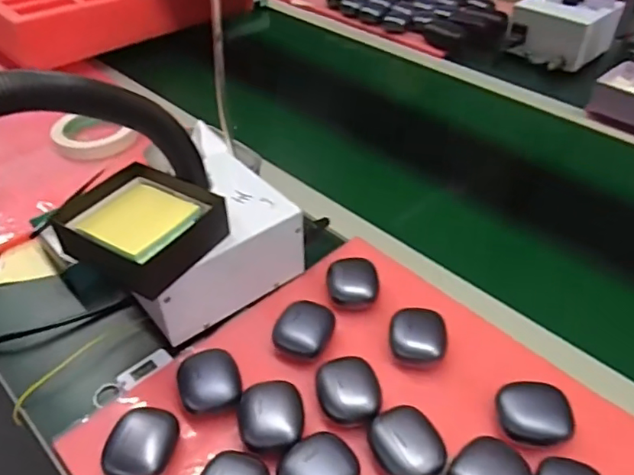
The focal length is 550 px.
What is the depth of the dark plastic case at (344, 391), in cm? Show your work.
Edge pixels: (348, 356), (348, 425)
Real size ~ 5.6 cm
Size in pixels = 425 - 356 = 69 px
Distance = focal length * real size / size in pixels = 550 * 5.6 / 69 = 44.6 cm
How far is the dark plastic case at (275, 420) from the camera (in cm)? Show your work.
Edge pixels: (271, 381), (271, 450)
Real size ~ 5.4 cm
Size in pixels = 450 - 381 = 69 px
Distance = focal length * real size / size in pixels = 550 * 5.4 / 69 = 43.0 cm
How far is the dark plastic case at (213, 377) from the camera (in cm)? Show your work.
Edge pixels: (208, 349), (208, 412)
Real size ~ 5.2 cm
Size in pixels = 412 - 349 = 63 px
Distance = focal length * real size / size in pixels = 550 * 5.2 / 63 = 45.4 cm
